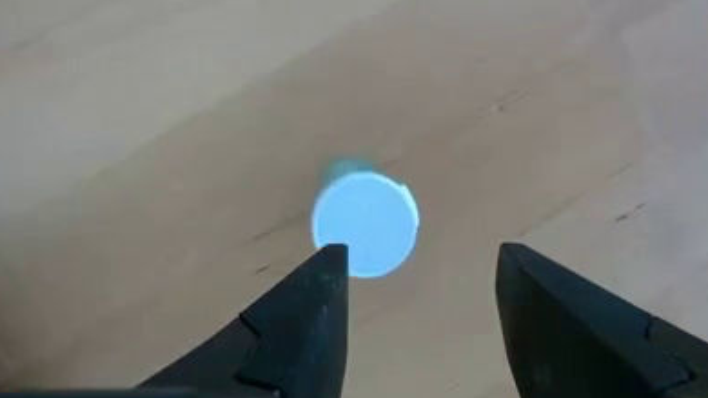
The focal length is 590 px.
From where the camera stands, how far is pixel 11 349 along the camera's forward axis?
213 millimetres

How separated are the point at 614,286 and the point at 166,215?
0.167 metres

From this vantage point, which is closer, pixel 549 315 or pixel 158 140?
pixel 549 315

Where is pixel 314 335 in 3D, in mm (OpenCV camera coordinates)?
(-5, 17, 75)

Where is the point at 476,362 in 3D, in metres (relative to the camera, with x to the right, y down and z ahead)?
(0.046, 0.062, 0.224)

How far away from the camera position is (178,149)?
202 mm

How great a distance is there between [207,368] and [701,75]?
21.2 cm

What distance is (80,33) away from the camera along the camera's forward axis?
19.3cm

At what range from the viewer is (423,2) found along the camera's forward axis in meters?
0.197

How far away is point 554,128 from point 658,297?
0.078 m

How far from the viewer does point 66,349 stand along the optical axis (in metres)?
0.214

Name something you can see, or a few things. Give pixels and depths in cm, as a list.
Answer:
- pale-capped bottle (365, 220): 14.8 cm

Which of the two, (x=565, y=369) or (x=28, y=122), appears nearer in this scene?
(x=565, y=369)

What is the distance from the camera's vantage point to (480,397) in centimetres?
22.7

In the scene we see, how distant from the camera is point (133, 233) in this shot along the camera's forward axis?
8.16 inches

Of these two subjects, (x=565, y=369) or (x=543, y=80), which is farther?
(x=543, y=80)

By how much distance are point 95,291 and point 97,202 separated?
3.2cm

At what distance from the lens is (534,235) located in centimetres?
21.6
